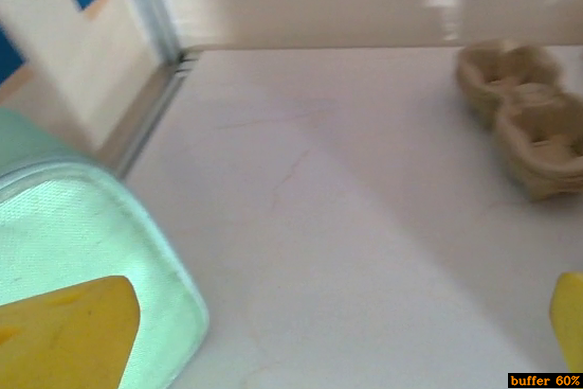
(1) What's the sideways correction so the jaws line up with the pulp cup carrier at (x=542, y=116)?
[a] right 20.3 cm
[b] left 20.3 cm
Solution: a
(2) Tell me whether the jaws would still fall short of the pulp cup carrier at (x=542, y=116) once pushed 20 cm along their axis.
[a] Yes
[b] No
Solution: a
